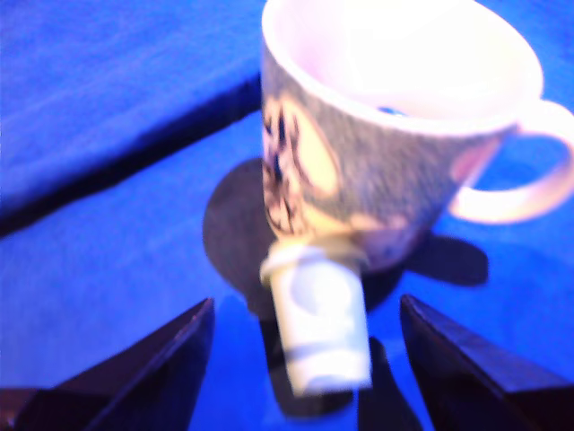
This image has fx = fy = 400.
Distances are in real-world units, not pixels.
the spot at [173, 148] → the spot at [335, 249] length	9.7 cm
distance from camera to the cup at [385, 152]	10.1 cm
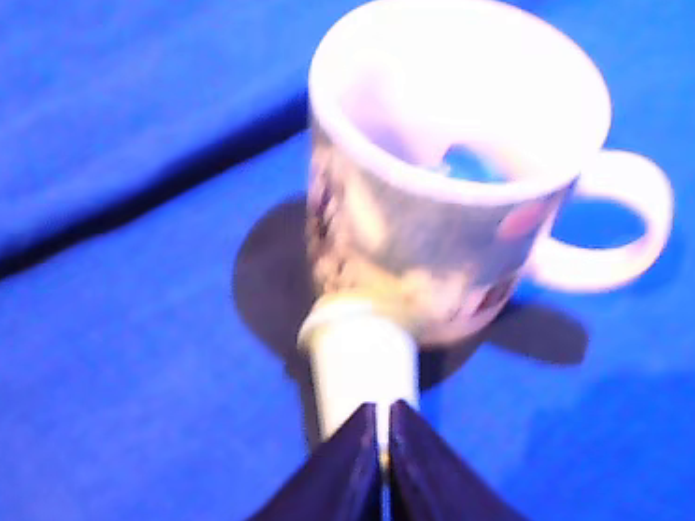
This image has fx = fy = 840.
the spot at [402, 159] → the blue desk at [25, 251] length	12.5 cm
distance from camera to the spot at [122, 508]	22.8 cm
